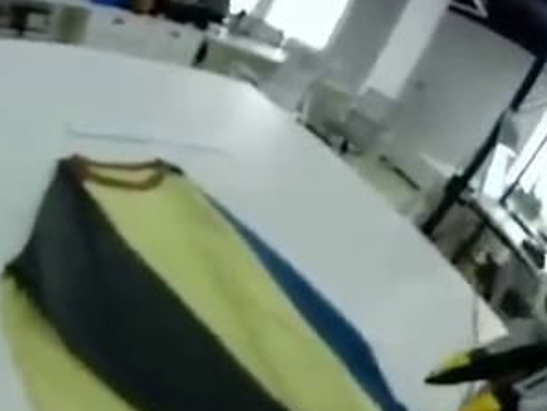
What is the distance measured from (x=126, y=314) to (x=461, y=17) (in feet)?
18.954

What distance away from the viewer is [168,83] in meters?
0.954

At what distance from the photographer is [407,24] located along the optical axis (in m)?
4.017

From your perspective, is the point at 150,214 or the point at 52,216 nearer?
the point at 52,216

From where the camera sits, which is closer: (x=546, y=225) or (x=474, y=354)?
(x=474, y=354)

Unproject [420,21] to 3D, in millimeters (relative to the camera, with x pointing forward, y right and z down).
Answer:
(4089, 1807, -2245)

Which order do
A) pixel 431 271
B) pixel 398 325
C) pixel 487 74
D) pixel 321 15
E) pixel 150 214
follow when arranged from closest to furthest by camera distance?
pixel 150 214
pixel 398 325
pixel 431 271
pixel 487 74
pixel 321 15

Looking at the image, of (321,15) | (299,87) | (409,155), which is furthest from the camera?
(321,15)

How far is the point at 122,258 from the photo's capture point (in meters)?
0.346

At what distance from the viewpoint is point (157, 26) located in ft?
7.408

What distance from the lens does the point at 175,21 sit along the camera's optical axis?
245.0cm

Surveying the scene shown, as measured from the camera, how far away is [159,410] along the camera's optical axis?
238mm

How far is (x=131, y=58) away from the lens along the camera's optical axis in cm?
104.3

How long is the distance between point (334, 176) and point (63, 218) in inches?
26.41

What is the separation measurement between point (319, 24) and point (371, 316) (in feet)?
21.664

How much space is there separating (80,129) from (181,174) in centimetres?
18.2

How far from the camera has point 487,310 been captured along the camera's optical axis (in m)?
0.736

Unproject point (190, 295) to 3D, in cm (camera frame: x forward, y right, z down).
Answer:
(35.4, -7.8, 8.4)

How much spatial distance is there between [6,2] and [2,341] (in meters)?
4.725

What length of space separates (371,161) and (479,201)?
4335 millimetres

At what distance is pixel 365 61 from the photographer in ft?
13.914

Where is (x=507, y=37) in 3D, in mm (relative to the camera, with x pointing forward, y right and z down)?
(4112, 3104, -2302)

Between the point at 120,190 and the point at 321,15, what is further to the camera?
the point at 321,15
